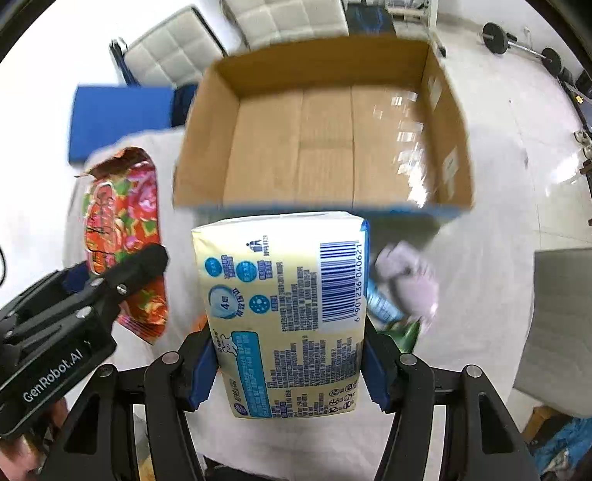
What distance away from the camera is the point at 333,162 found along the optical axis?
311 mm

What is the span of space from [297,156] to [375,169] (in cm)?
11.2

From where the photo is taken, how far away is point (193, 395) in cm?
5.9

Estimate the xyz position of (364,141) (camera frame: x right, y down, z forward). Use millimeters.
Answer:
(96, -138, 303)

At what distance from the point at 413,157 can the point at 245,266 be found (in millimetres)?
293

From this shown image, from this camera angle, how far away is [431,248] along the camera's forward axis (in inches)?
10.49

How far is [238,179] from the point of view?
0.346 m

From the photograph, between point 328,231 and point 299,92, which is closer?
point 328,231

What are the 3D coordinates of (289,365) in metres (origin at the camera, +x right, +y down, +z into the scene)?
(-0.002, 0.050, 0.086)

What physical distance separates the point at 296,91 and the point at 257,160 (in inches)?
5.73

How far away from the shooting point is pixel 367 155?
0.982ft

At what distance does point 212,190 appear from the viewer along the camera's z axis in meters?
0.326

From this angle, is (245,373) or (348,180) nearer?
(245,373)

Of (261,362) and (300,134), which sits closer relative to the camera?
(261,362)

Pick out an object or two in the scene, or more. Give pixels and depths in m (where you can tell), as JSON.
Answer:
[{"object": "green bag", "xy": [407, 334]}, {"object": "lilac rolled cloth", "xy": [411, 277]}, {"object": "yellow tissue pack", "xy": [287, 308], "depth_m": 0.082}, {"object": "floral pack", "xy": [124, 235]}, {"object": "blue pouch", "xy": [382, 306]}, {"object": "open cardboard box", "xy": [329, 142], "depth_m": 0.317}]

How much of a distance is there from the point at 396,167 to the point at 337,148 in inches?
3.38

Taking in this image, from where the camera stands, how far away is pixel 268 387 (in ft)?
0.286

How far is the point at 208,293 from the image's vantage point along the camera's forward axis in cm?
8.3
